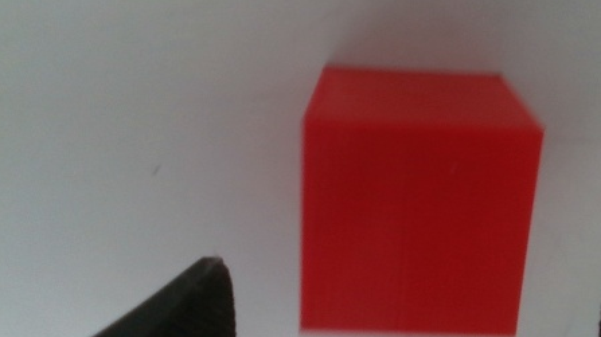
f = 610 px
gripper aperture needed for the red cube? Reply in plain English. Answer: Roughly 52 millimeters.
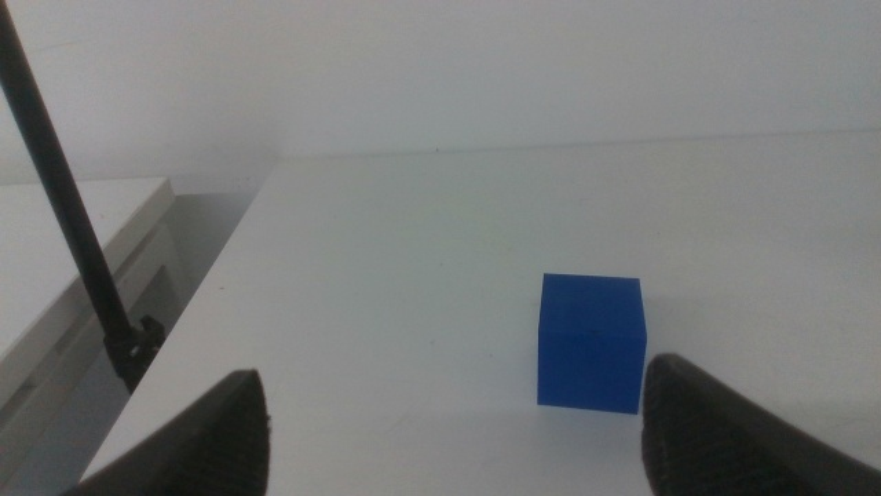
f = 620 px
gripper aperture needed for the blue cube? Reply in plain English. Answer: Roughly 50 millimeters.
